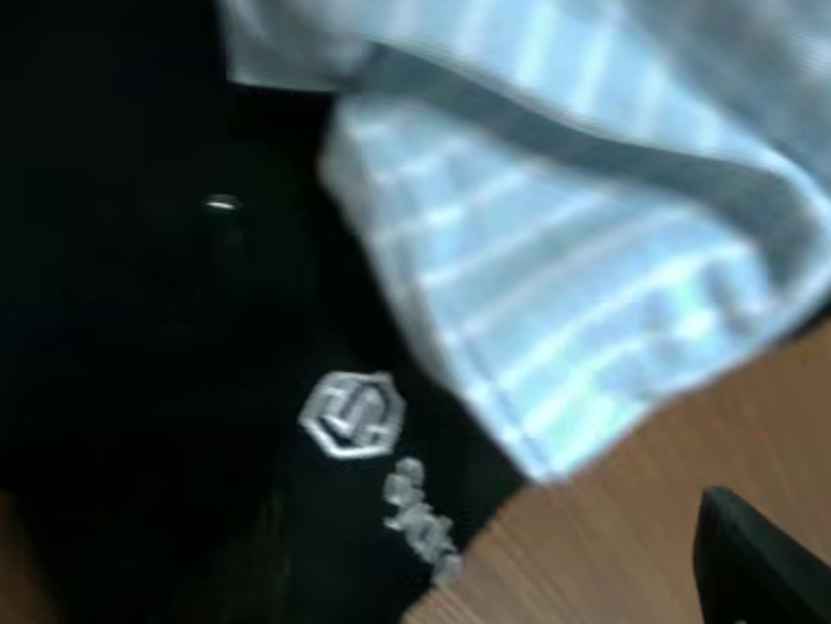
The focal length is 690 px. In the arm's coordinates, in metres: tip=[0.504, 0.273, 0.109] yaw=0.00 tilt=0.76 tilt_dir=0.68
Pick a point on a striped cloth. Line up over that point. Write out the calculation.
Striped cloth: pixel (645, 77)
Spot straight below the gripper: (313, 431)
Offset right in the picture ≈ 0.031 m
Offset up in the picture ≈ 0.067 m
Picture right, in the arm's axes = (cos(yaw), sin(yaw)) = (cos(0.00), sin(0.00)) = (1.000, 0.000)
Picture up, in the arm's axes = (-sin(yaw), cos(yaw)) = (0.000, 1.000)
Move = offset right * picture right + offset up * picture up = 0.031 * (1.000, 0.000) + 0.067 * (0.000, 1.000) = (0.031, 0.067) m
Goal = tip + move = (0.504, 0.273) + (0.031, 0.067) = (0.535, 0.340) m
Distance to move = sqrt(0.031^2 + 0.067^2) = 0.074 m
Lined up to begin with (within 0.02 m)? 0.074 >= 0.02, so no
